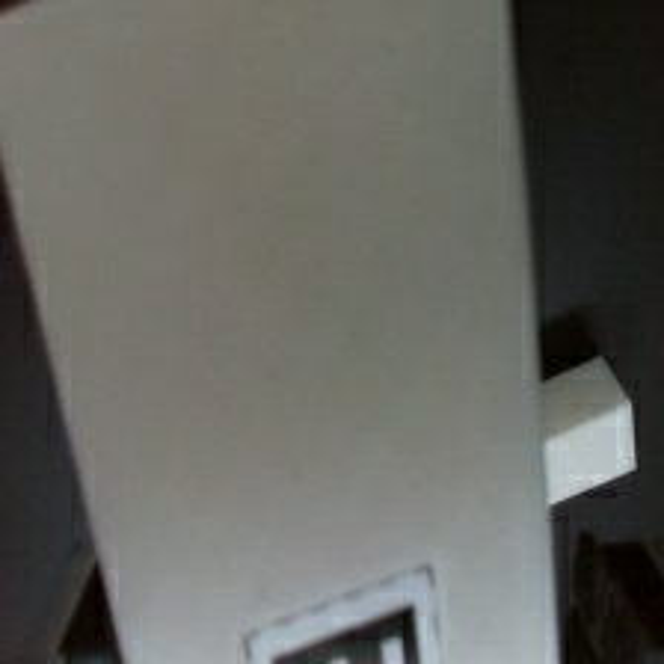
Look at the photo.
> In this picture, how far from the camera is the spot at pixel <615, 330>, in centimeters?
23.6 cm
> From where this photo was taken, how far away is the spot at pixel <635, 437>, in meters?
0.248 m
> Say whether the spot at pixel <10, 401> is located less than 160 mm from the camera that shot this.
no
